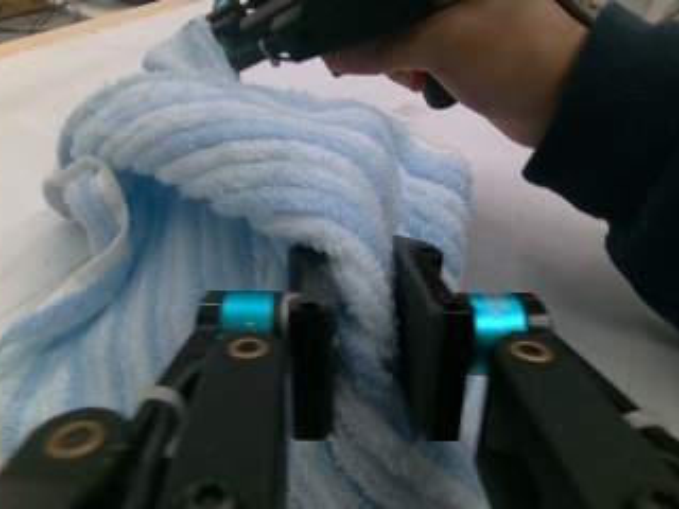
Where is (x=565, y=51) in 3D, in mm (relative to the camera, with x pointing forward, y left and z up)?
(191, -91, 82)

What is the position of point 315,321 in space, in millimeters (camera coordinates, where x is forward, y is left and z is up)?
(78, 4, -11)

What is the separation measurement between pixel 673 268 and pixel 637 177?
0.135ft

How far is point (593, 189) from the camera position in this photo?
0.668ft

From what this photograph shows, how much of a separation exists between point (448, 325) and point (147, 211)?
0.436ft

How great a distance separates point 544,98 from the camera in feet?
0.650

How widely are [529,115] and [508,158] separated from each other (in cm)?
15.4

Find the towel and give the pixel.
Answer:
(270, 160)

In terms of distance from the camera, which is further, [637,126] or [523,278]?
[523,278]

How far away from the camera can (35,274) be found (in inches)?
8.26

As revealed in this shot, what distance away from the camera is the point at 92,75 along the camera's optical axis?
356mm

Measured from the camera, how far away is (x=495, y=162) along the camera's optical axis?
1.129 feet

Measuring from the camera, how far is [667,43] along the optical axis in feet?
0.593

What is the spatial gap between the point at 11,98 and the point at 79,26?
17.6 cm

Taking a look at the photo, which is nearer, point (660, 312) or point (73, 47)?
point (660, 312)

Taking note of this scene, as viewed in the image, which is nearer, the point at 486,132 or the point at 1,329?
the point at 1,329

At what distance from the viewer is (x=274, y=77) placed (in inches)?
15.68

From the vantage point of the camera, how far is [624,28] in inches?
7.25
